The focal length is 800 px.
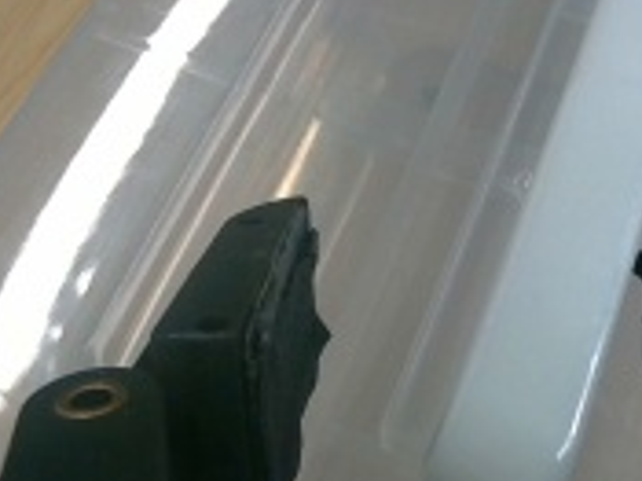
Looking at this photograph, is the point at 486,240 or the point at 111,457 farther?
the point at 486,240

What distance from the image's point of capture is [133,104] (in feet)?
1.181

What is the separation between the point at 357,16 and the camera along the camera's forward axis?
14.55 inches

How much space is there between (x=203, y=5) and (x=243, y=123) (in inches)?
2.64

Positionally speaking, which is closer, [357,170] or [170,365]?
[170,365]

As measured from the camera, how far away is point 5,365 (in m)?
0.316

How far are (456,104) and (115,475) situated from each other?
300mm

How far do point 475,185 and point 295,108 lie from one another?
0.279 ft

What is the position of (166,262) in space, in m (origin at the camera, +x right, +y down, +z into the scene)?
(-0.059, 0.009, 0.327)

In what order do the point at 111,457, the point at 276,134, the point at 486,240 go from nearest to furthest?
the point at 111,457 → the point at 486,240 → the point at 276,134

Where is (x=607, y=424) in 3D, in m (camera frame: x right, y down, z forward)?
(0.106, 0.068, 0.282)

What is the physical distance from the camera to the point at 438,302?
1.013ft

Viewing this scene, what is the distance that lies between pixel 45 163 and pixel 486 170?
18.4 cm

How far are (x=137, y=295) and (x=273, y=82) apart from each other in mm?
110

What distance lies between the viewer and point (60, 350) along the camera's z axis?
316 millimetres

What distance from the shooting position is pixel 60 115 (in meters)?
0.361

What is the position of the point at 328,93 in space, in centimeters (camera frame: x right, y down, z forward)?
(0.5, -6.4, 35.3)

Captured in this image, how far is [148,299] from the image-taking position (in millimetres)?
321

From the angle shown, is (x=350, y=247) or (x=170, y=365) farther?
(x=350, y=247)

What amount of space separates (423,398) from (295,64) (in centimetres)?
16.0

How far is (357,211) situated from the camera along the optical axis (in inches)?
12.92

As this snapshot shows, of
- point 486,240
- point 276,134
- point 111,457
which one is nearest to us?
point 111,457

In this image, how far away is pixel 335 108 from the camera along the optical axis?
35.0 cm
